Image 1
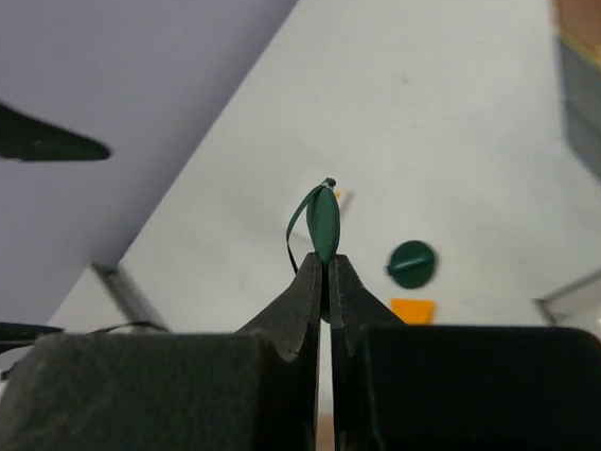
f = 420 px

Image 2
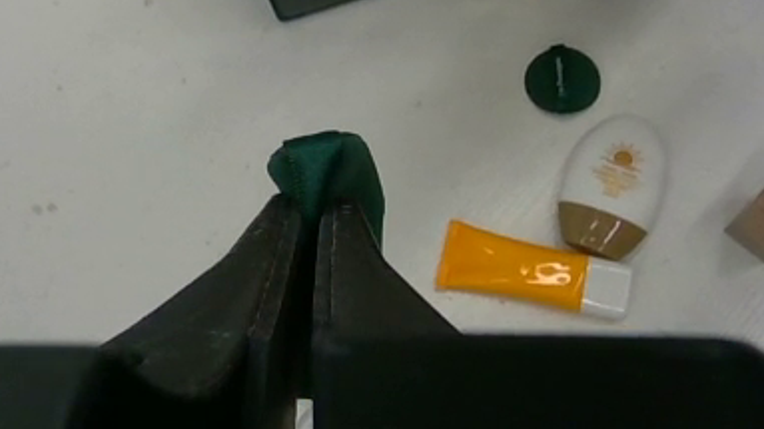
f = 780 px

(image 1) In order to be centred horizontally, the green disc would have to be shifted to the left.
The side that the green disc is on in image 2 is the right.
